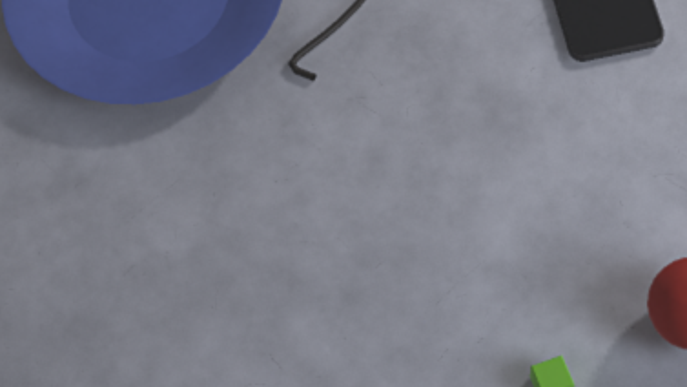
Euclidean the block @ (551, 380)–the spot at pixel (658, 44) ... 28.9 centimetres
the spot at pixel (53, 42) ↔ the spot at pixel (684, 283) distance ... 51.5 centimetres
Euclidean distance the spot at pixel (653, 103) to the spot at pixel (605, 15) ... 8.0 centimetres
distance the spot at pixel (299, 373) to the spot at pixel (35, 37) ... 34.2 centimetres
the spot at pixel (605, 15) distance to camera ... 121.2 centimetres
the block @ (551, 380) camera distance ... 107.5 centimetres
